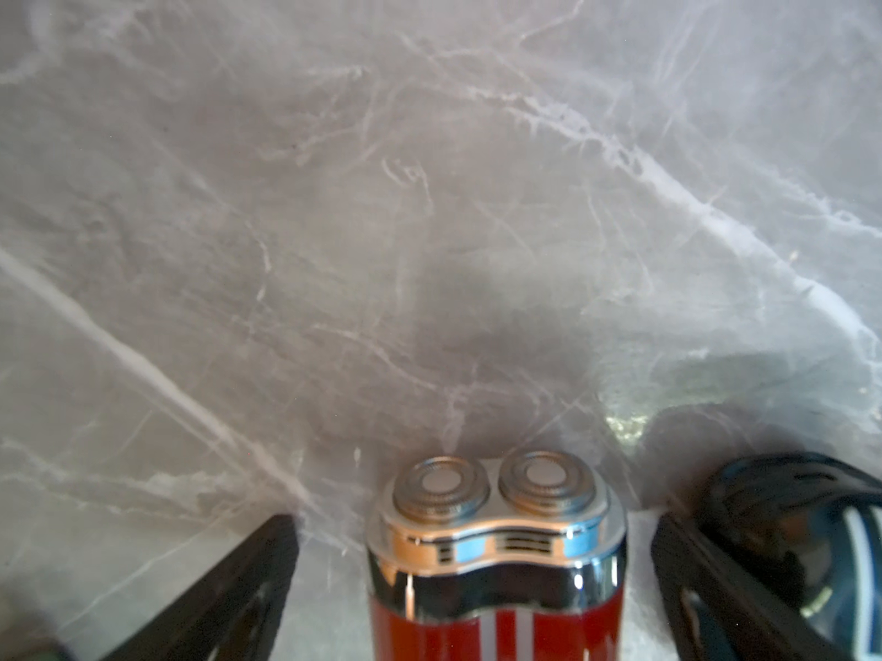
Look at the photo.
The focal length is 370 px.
Is the gripper currently to the right of the dark shaver at pixel x=819, y=549, so that it must move left? Write 1 for yes and 0 for no. 0
I want to know how far the dark shaver at pixel x=819, y=549 is from the camera. Depth: 75 millimetres.
Relative to the gripper, how far over to the left or right is the red electric shaver at pixel x=496, y=549? I'd say 3 millimetres right.
